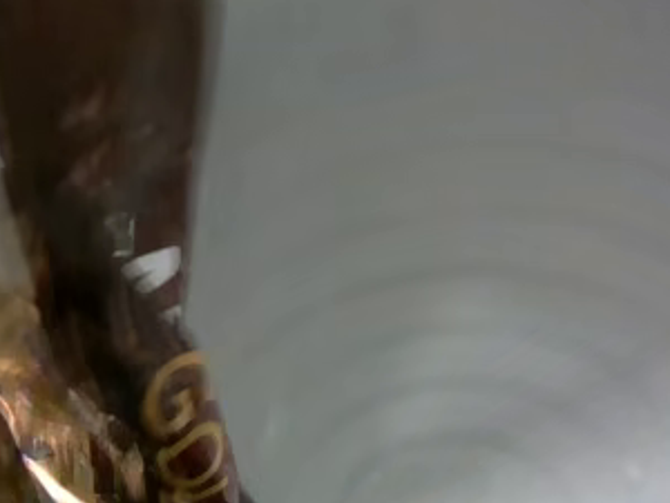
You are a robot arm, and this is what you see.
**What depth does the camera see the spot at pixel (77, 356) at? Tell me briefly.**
About 3.1in.

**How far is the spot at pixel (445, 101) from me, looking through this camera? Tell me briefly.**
Looks like 3.7in.

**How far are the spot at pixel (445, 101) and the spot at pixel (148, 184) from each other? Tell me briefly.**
Roughly 1.5in.

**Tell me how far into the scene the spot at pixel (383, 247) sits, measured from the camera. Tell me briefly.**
Maybe 3.9in.

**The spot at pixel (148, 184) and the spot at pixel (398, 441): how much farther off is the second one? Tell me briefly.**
Around 0.9in, I think.

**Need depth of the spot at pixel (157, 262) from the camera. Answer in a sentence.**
Its depth is about 3.3in.

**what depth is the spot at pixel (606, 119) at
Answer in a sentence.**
I'd estimate 3.8in.

